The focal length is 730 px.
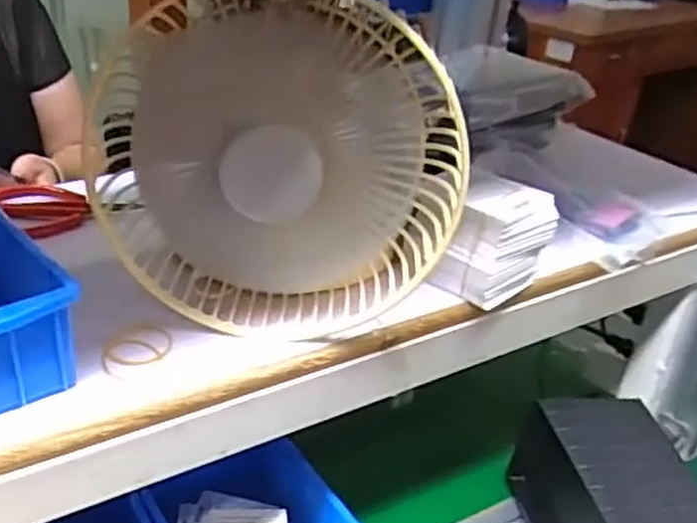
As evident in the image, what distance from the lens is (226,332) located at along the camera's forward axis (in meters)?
0.428

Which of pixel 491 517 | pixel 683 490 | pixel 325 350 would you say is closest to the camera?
pixel 325 350

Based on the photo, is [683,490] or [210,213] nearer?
[210,213]

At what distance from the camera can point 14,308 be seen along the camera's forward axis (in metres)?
0.320

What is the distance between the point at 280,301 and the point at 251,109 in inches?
4.68

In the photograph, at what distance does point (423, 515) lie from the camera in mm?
710

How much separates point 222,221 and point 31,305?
5.54 inches

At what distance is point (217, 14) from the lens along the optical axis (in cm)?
38.2

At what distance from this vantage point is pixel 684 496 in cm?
54.7

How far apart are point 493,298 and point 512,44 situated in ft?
2.979

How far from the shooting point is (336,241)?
17.61 inches

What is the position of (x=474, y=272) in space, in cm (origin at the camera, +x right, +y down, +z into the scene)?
(7.6, 0.8, 47.8)

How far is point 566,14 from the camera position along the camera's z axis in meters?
2.664

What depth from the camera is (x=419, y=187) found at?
0.425m

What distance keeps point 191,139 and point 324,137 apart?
75 millimetres

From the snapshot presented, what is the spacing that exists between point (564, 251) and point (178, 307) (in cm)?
28.4

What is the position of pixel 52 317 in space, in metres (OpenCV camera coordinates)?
(-0.145, 0.027, 0.340)

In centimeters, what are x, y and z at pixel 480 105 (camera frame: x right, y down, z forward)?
(10.7, -13.0, 65.9)

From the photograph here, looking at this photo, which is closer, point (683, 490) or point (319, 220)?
point (319, 220)

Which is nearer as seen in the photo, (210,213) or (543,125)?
(210,213)

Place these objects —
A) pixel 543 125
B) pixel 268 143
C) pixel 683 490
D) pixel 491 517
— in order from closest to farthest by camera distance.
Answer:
pixel 268 143 → pixel 683 490 → pixel 491 517 → pixel 543 125

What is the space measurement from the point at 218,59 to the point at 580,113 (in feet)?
7.438

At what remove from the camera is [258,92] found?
0.405 meters
